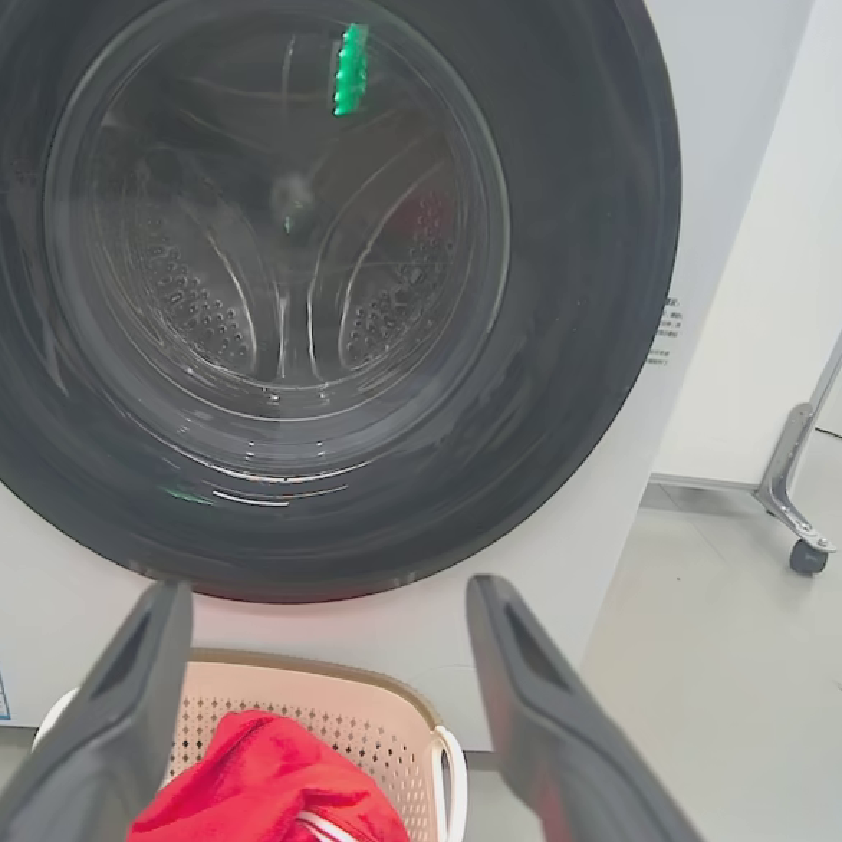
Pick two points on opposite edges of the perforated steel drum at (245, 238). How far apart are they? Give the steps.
Actual size: about 28.5 cm
Opposite edges: (71, 305), (492, 144)
Size in pixels = sqrt((492 - 71)^2 + (305 - 144)^2) = 451 px
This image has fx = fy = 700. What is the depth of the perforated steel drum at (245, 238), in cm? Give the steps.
Depth = focal length * actual size / size in pixels = 700 * 28.5 / 451 = 44.2 cm
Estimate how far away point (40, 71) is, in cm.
38.7
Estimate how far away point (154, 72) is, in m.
0.405
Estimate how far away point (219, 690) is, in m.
0.576
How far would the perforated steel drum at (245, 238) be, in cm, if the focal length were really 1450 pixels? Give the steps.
Depth = focal length * actual size / size in pixels = 1450 * 28.5 / 451 = 91.6 cm
